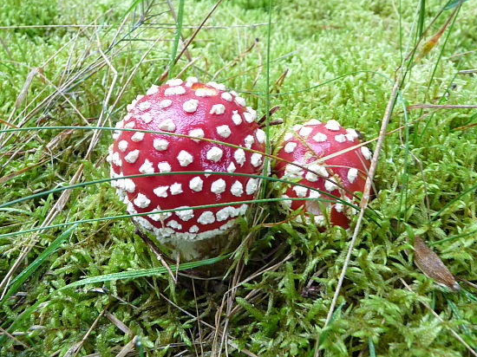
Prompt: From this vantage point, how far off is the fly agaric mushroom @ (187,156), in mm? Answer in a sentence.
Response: The fly agaric mushroom @ (187,156) has a depth from the camera of 228 millimetres.

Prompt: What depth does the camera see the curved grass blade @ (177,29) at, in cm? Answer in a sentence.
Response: The curved grass blade @ (177,29) sits 26.5 centimetres from the camera.

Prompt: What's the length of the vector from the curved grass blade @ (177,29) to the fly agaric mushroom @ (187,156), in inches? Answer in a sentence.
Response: The curved grass blade @ (177,29) and the fly agaric mushroom @ (187,156) are 3.0 inches apart.

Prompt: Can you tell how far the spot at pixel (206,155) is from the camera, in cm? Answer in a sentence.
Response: From the viewpoint of this photo, the spot at pixel (206,155) is 23.1 centimetres away.

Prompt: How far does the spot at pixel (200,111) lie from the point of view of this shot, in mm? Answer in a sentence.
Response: The depth of the spot at pixel (200,111) is 237 millimetres.

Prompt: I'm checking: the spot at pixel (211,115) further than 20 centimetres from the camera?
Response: yes

